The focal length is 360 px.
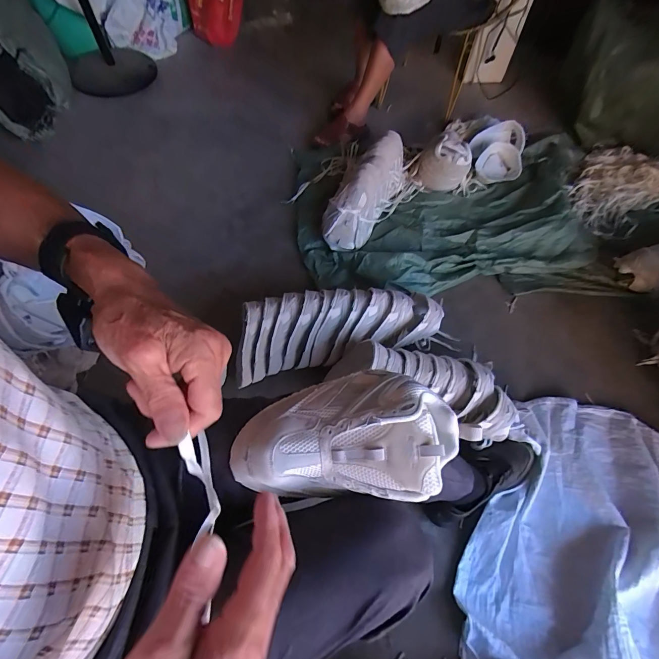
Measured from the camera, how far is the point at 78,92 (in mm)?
1577

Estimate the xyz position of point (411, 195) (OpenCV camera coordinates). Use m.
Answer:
(0.283, -0.465, 1.229)

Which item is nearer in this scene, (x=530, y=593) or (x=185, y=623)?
(x=185, y=623)

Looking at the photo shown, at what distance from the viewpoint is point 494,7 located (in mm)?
1093

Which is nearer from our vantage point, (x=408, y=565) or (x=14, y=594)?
(x=14, y=594)

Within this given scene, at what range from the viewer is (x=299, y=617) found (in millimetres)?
313

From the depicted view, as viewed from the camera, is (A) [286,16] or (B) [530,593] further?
(A) [286,16]

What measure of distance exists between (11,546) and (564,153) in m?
1.666

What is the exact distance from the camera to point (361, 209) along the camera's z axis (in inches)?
40.14

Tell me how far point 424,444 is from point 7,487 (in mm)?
314

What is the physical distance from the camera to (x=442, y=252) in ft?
3.561

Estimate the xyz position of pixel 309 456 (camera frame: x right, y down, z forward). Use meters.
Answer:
(-0.020, 0.130, 0.364)

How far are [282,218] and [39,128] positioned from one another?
3.620 ft

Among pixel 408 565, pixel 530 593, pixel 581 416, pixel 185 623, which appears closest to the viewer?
pixel 185 623

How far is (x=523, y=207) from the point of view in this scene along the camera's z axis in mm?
1152

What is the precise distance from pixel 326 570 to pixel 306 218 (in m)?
1.021

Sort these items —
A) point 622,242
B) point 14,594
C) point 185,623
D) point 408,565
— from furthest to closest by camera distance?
point 622,242 → point 408,565 → point 14,594 → point 185,623

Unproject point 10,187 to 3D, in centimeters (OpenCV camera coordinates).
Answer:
(-26.9, -12.0, 30.0)

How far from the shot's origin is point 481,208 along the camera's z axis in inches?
47.16

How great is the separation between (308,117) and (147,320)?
1552 mm

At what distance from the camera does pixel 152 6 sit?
5.503 feet

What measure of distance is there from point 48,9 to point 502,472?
2.365 meters

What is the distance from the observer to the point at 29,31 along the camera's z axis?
4.495 ft
